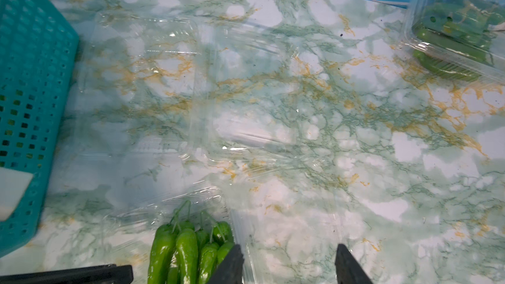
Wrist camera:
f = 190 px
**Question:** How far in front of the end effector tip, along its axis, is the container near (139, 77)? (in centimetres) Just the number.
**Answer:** 23.3

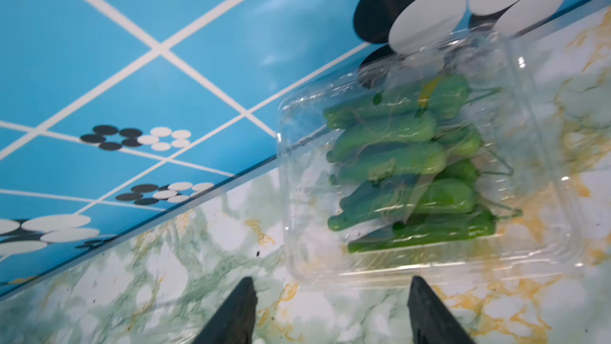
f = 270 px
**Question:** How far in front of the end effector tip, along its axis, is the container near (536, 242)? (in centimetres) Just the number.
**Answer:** 7.2

